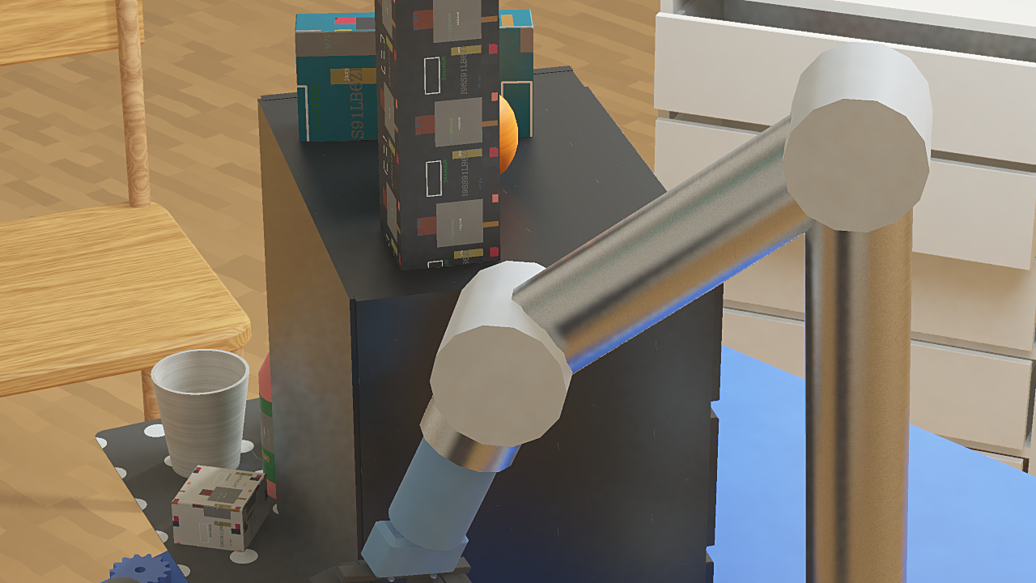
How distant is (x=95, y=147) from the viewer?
4.906 metres

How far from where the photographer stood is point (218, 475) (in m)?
2.253

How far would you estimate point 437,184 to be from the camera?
1823mm

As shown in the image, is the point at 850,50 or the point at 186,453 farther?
the point at 186,453

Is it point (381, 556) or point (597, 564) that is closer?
point (381, 556)

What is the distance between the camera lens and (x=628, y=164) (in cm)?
200.6

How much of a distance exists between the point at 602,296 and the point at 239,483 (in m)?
0.686

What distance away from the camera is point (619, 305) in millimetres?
1632

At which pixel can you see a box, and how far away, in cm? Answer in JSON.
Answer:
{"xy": [220, 508], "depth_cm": 220.8}

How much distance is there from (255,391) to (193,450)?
5.817 feet

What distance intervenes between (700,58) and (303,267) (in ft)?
5.016

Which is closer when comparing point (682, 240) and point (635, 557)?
point (682, 240)

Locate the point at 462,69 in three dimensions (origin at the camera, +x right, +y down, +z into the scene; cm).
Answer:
(-3.6, -14.5, 179.2)

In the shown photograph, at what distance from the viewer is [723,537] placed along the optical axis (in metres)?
2.243

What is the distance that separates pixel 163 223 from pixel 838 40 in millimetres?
889

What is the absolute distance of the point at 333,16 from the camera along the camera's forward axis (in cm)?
203.5

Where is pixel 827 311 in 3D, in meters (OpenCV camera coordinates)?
(0.183, 0.012, 1.622)

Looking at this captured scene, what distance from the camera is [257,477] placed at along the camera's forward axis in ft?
7.384
